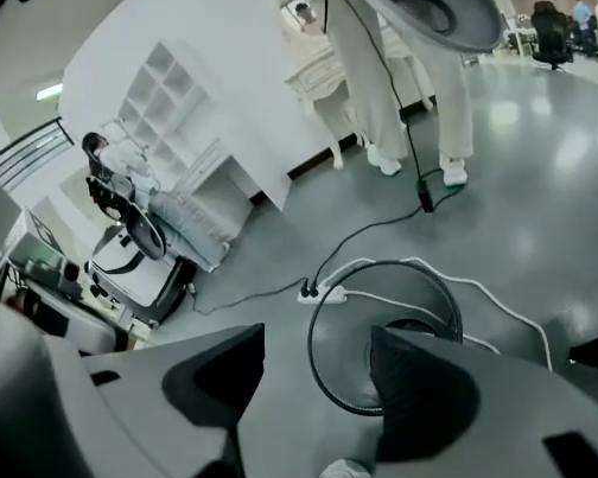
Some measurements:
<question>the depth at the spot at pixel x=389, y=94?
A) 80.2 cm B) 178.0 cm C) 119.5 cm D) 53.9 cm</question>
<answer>D</answer>
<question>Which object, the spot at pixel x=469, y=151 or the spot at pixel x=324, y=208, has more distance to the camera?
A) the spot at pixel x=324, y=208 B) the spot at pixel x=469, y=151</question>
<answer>A</answer>
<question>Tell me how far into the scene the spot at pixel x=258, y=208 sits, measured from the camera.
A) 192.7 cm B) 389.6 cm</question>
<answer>A</answer>
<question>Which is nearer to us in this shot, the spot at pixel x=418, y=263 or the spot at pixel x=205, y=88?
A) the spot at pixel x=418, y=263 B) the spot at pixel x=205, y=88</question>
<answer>A</answer>
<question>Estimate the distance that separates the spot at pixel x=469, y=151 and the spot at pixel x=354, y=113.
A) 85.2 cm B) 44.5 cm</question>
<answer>A</answer>
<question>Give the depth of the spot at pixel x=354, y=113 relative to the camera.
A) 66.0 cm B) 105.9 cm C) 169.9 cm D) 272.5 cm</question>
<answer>B</answer>
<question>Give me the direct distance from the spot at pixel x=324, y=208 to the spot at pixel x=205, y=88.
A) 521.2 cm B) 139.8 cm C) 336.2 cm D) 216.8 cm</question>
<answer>B</answer>
